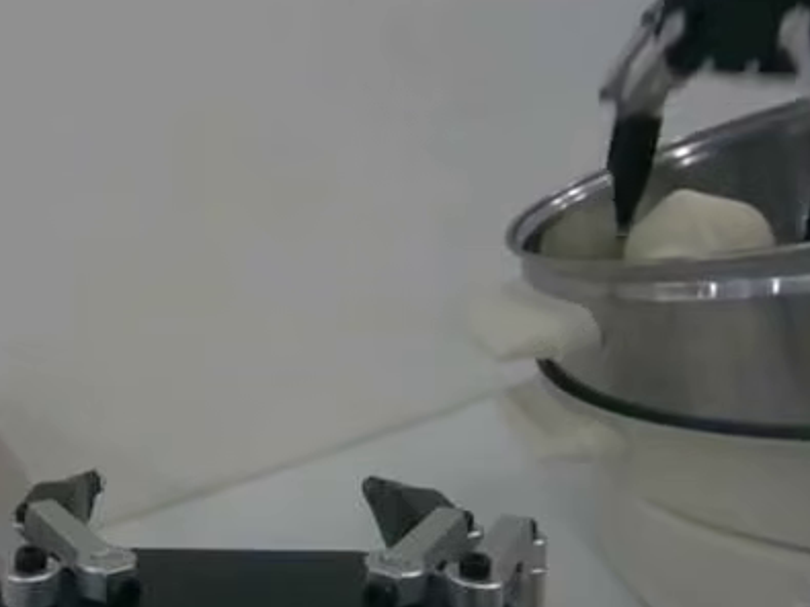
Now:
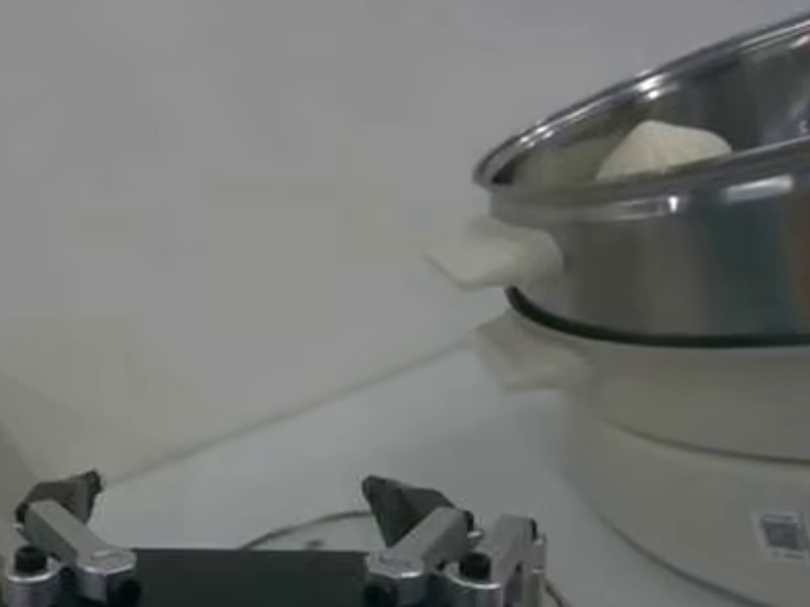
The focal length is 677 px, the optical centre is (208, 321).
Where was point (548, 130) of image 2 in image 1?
[580, 192]
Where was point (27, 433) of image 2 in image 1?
[40, 466]
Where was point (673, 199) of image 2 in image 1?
[713, 285]
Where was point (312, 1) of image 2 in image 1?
[343, 50]
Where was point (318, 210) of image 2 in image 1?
[342, 255]
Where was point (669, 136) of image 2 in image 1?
[706, 206]
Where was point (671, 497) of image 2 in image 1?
[706, 580]
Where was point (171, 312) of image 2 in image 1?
[189, 351]
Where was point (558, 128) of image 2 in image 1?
[591, 191]
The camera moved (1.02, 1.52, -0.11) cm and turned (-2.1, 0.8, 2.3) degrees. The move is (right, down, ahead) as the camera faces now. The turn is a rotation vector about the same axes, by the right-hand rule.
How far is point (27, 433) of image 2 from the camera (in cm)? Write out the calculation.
Same point in image 1: (40, 466)
Lens distortion: small
With the camera's turn undone = (40, 466) rotated by (2.1, -0.8, -2.3) degrees = (37, 447)
Disparity in y = 447 - 433 = 14 px
Pixels from centre = 447 - 321 = 126 px
Depth = (focal length · move down - pixels from centre · move ahead) / disparity = (677 · 1.52 - 126 · (-0.11)) / 14 = (1029.04 - (-13.86)) / 14 = 1042.9 / 14 = 74.5 cm
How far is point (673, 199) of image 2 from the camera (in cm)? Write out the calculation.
Same point in image 1: (713, 285)
Lens distortion: small
With the camera's turn undone = (713, 285) rotated by (2.1, -0.8, -2.3) degrees = (698, 241)
Disparity in y = 241 - 199 = 42 px
Pixels from centre = 241 - 321 = -80 px
Depth = (focal length · move down - pixels from centre · move ahead) / disparity = (677 · 1.52 - (-80) · (-0.11)) / 42 = (1029.04 - 8.8) / 42 = 1020.24 / 42 = 24.3 cm
